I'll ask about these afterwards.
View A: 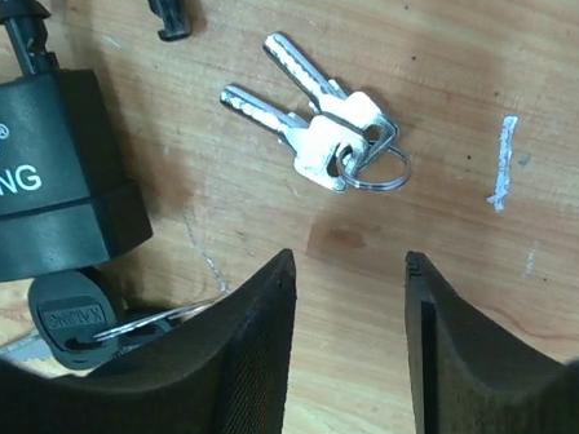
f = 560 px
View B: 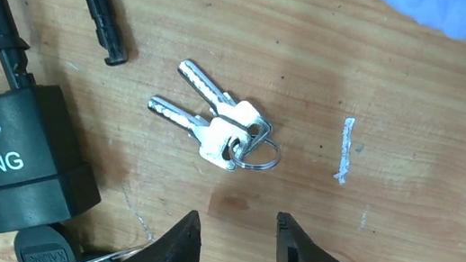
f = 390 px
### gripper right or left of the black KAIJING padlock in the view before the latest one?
Right.

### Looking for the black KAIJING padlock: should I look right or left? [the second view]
Left.

